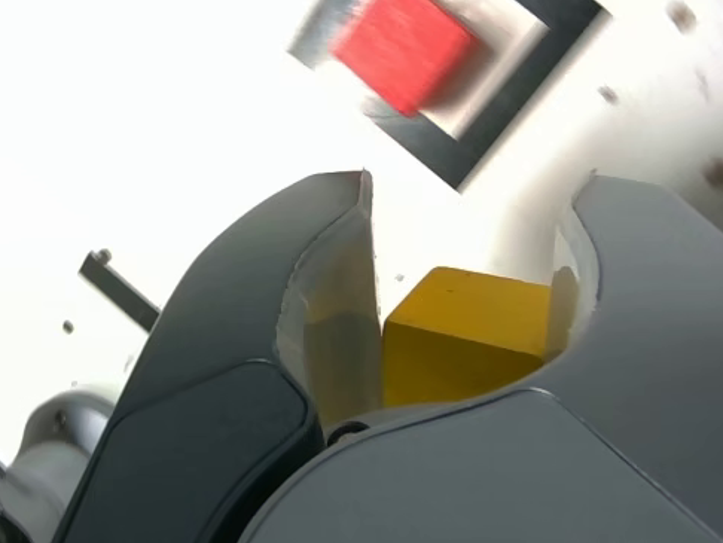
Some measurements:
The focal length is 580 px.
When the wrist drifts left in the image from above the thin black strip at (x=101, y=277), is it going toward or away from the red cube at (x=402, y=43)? away from
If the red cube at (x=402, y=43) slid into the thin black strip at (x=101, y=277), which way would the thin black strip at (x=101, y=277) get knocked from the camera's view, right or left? left
